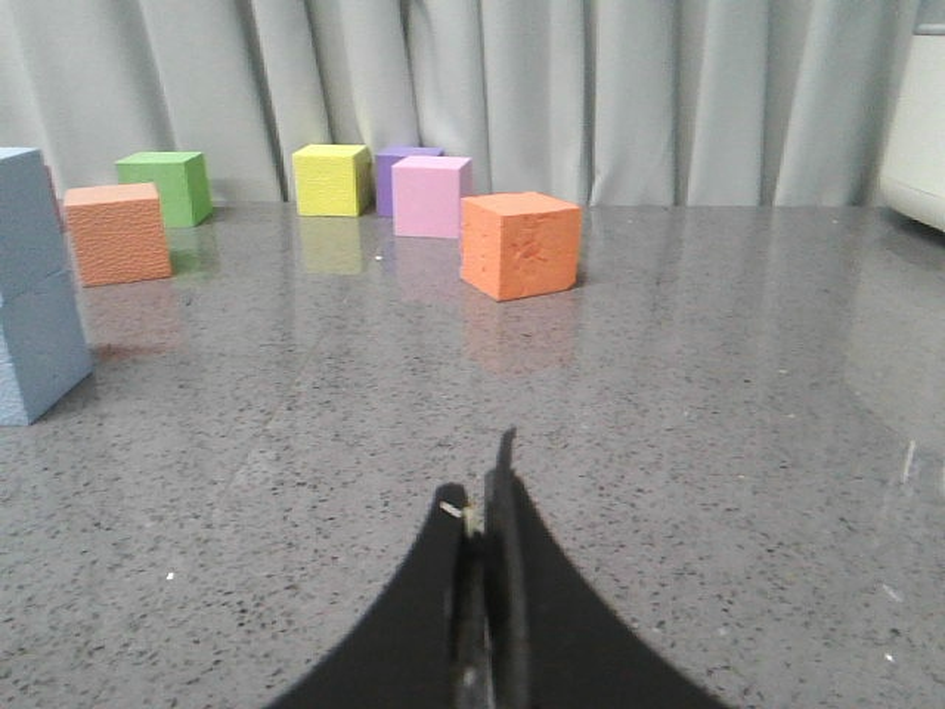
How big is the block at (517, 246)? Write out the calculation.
True size: about 8.2 cm
Endpoints: (462, 246), (579, 246)
Apparent size = 579 - 462 = 117 px
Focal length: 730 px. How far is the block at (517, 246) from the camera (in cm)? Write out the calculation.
Depth = focal length * true size / apparent size = 730 * 8.2 / 117 = 51.2 cm
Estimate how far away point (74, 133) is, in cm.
76.7
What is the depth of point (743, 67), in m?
0.703
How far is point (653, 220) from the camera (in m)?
0.700
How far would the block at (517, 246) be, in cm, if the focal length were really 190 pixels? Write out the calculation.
Depth = focal length * true size / apparent size = 190 * 8.2 / 117 = 13.3 cm
